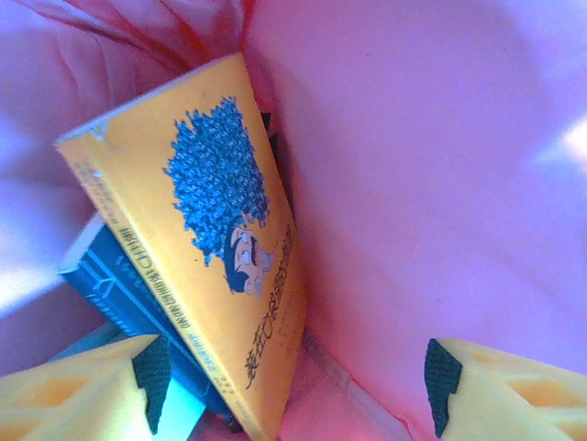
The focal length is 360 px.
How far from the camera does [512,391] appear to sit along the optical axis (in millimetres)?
65

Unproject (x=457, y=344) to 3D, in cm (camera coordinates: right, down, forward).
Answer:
(3.9, 2.9, 8.4)

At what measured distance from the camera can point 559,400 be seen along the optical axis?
68 mm

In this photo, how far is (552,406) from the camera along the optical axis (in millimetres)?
63

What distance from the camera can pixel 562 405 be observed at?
6.3cm

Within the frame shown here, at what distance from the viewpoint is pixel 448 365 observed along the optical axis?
82 millimetres

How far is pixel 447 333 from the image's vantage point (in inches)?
8.24

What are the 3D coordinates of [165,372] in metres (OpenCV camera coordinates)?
(-0.033, 0.039, 0.093)

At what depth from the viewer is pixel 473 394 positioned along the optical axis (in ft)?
0.24

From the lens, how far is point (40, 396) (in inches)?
2.70

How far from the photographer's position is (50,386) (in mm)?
71

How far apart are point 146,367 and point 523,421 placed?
74 millimetres

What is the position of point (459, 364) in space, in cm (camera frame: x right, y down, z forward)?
(3.6, 3.0, 7.7)
